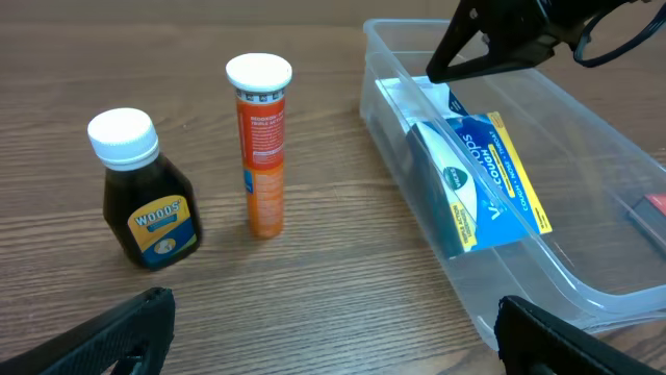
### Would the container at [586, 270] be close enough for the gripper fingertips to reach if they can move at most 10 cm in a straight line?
no

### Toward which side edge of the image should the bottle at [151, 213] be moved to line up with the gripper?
right

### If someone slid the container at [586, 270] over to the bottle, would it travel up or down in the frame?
up

